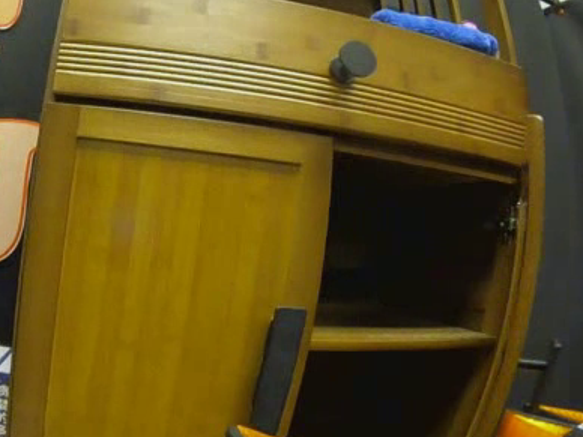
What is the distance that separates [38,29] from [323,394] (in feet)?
3.122

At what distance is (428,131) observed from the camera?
1.659ft

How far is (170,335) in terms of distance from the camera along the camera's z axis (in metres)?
0.420

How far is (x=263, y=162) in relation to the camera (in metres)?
0.447

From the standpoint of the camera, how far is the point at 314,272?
0.468 metres

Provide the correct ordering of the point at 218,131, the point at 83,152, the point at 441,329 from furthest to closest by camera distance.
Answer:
1. the point at 441,329
2. the point at 218,131
3. the point at 83,152

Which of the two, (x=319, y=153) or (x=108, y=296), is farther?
(x=319, y=153)

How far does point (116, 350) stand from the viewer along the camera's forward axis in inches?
15.79

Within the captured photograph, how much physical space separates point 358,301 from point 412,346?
0.303 meters

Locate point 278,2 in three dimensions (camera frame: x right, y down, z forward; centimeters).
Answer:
(0.3, -25.2, 46.1)

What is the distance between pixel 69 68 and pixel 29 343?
0.956 feet

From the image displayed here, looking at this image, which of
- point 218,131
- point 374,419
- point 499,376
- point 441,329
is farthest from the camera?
point 374,419

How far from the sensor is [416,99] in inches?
19.82

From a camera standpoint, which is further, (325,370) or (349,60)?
(325,370)

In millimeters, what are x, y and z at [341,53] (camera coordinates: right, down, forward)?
(57, -171, 431)

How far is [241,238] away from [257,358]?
13.4cm

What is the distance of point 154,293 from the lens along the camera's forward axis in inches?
16.28

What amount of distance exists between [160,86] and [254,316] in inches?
10.17

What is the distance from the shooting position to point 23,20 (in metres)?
0.720

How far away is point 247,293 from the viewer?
1.463ft

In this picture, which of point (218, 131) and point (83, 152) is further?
point (218, 131)

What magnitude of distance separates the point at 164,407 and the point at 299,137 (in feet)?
1.051

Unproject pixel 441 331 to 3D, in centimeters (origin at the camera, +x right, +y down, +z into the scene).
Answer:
(20.6, 16.1, 59.9)
